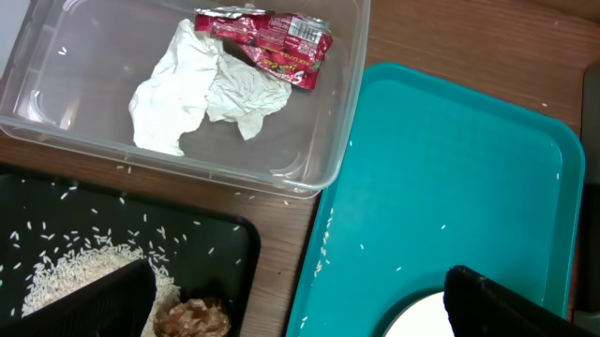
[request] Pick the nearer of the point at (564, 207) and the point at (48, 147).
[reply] the point at (48, 147)
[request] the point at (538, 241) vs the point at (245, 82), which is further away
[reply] the point at (538, 241)
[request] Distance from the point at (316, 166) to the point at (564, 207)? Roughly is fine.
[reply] 310 mm
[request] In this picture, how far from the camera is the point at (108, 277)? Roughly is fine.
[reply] 78 mm
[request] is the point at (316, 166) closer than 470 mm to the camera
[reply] yes
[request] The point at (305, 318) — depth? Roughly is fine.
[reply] 310 mm
